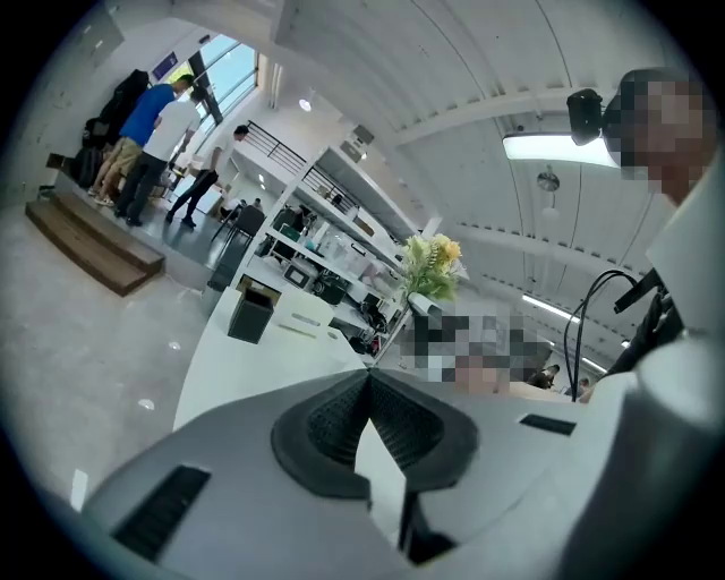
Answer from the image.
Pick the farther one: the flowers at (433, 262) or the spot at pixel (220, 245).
spot at pixel (220, 245)

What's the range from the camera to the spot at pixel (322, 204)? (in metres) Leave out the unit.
1.26

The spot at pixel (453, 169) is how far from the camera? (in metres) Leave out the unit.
1.80

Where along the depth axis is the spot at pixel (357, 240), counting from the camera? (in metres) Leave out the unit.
1.97

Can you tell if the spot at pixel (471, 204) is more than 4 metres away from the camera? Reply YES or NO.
NO.

